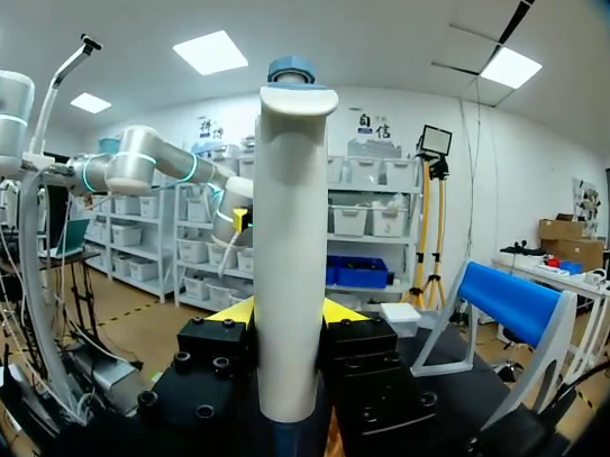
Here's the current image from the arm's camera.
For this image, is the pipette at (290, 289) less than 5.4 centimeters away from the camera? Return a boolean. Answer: False
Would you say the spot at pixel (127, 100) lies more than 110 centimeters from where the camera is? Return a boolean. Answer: True
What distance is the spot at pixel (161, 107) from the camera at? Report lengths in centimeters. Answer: 281.4 centimeters.
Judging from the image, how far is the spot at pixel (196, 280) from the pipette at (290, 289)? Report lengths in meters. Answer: My estimate is 2.513 meters.
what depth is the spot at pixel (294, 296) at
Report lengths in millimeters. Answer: Its depth is about 73 millimeters.
